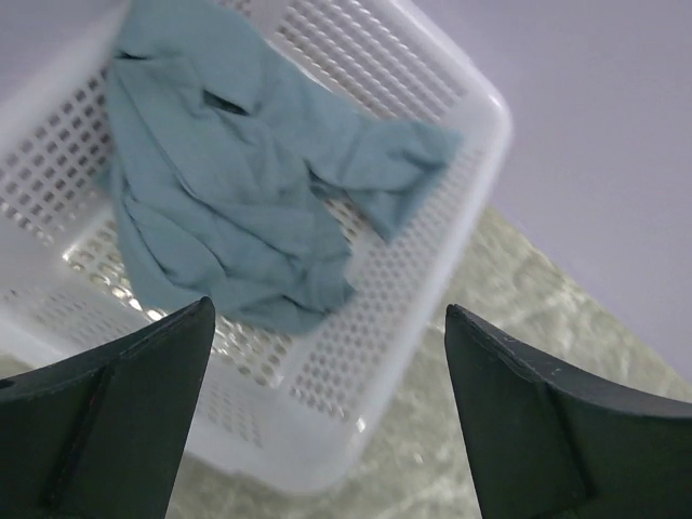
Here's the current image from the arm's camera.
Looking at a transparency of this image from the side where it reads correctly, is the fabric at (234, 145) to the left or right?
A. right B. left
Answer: B
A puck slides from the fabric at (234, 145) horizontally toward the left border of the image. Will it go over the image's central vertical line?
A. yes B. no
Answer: B
